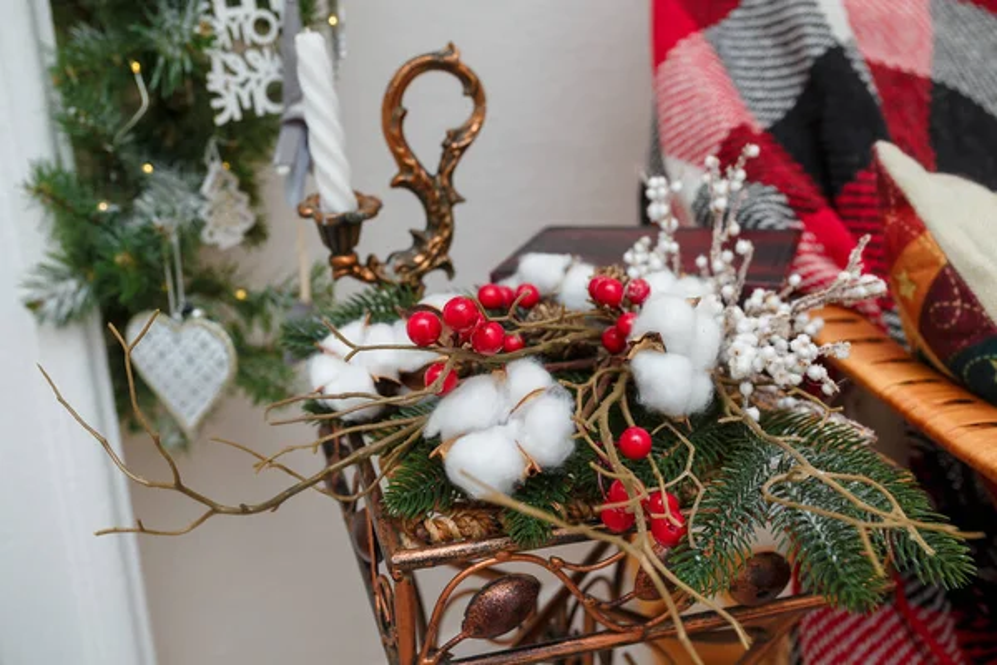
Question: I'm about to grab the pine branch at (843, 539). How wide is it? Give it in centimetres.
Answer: 7.1 centimeters

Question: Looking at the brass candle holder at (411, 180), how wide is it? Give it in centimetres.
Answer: 9.2 centimeters

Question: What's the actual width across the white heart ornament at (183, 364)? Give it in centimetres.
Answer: 8.6 centimeters

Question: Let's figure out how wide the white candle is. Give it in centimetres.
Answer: 2.1 centimeters

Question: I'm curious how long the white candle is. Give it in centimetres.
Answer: 11.4 centimeters

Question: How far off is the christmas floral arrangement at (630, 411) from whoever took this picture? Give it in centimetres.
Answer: 66.1 centimeters

